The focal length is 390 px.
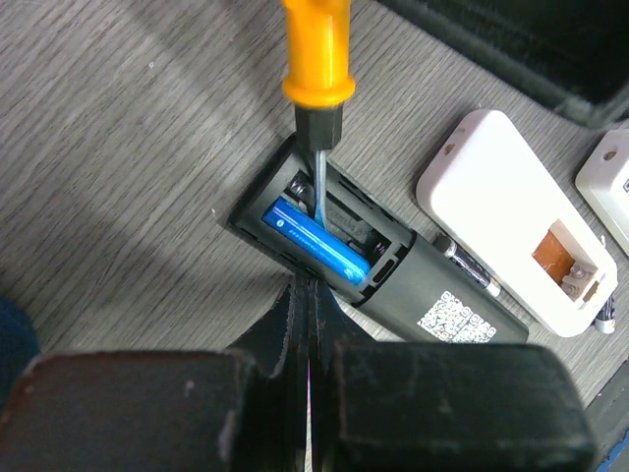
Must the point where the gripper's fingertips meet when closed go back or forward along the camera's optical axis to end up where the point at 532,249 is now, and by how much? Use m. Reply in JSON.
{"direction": "forward", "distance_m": 0.019}

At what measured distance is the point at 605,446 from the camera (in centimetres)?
27.3

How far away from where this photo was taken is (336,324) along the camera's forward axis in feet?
0.31

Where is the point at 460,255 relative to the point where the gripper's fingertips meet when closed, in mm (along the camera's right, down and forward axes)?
(67, -11, 19)

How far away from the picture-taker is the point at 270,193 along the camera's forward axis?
0.13m

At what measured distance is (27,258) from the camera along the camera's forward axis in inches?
4.61

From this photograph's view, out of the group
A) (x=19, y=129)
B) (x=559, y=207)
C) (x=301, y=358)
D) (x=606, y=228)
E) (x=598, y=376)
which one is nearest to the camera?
(x=301, y=358)

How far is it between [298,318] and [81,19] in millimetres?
103

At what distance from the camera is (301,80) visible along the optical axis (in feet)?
0.32

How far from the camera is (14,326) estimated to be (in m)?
0.10

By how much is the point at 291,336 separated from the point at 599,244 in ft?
0.58

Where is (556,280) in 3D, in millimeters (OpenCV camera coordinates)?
(124, 22, 196)

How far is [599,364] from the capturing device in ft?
0.81

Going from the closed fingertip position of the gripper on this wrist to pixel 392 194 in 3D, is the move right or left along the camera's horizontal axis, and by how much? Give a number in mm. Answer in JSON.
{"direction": "right", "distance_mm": 35}

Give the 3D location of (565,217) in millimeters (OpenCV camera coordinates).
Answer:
(113, -9, 172)

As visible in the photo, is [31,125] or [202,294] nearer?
[31,125]

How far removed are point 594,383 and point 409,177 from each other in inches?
8.16

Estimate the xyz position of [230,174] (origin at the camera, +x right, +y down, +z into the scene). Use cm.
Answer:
(-2.9, -2.2, 13.3)

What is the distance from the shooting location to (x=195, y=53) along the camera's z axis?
120mm

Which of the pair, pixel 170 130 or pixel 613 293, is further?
pixel 613 293

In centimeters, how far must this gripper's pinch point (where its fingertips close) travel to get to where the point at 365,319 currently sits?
3.6

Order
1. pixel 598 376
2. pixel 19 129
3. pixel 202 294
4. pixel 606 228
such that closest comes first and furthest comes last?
pixel 19 129, pixel 202 294, pixel 606 228, pixel 598 376

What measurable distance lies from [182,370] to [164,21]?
4.62 inches

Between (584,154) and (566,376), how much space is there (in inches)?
8.01

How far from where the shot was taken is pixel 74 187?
11.7cm
